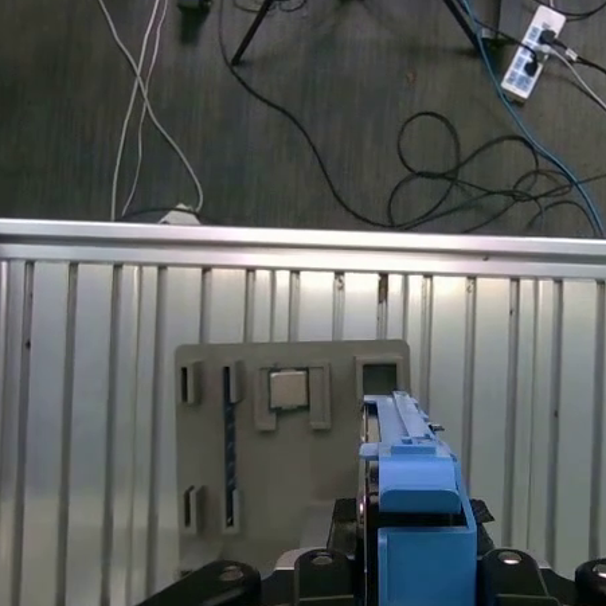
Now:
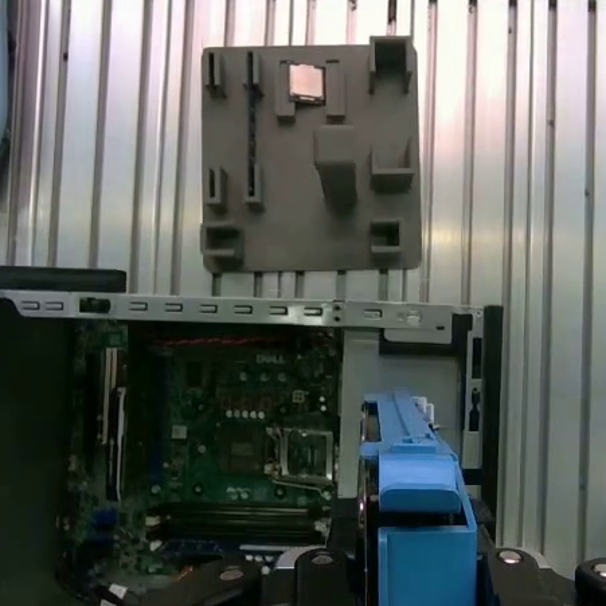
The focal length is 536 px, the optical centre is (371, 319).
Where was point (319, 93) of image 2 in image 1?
[302, 400]
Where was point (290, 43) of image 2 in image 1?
[272, 336]
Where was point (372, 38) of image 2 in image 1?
[360, 359]
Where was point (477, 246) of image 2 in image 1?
hidden
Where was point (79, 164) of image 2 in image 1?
[45, 468]
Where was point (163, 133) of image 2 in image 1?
[134, 434]
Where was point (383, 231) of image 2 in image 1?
hidden
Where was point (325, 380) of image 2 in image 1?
out of view
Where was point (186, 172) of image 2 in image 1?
[160, 477]
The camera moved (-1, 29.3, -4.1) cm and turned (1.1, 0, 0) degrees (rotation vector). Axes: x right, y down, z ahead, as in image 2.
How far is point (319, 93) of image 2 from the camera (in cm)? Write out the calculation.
In image 1: (302, 400)
Lens distortion: small
Without the rotation = (302, 400) rotated by (-1.1, 0, 0) degrees = (302, 411)
Shift in y = 411 - 93 = 318 px
Pixels from centre = 411 - 319 = 92 px
Depth = (focal length × move down - pixels from centre × move ahead) / shift = (536 × 29.3 - 92 × (-4.1)) / 318 = (15704.8 - (-377.2)) / 318 = 16082 / 318 = 50.6 cm
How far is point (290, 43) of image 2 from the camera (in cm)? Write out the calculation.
In image 1: (272, 336)
Lens distortion: small
Without the rotation = (272, 336) rotated by (-1.1, 0, 0) degrees = (272, 346)
Shift in y = 346 - 43 = 303 px
Pixels from centre = 346 - 319 = 27 px
Depth = (focal length × move down - pixels from centre × move ahead) / shift = (536 × 29.3 - 27 × (-4.1)) / 303 = (15704.8 - (-110.7)) / 303 = 15815.5 / 303 = 52.2 cm
